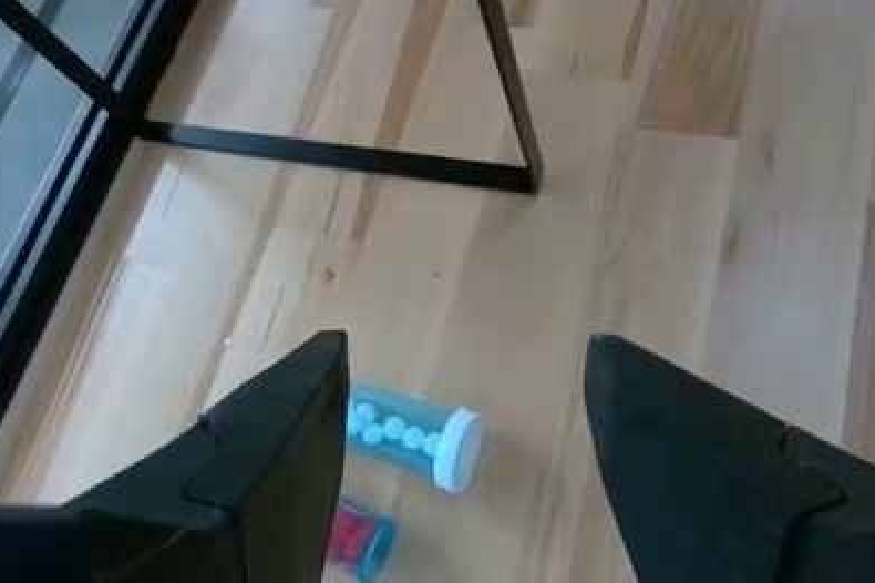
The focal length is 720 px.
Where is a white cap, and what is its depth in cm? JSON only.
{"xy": [461, 437], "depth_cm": 22.5}
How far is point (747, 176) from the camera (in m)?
0.255
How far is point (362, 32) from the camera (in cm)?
33.3
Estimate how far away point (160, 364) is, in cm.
29.2
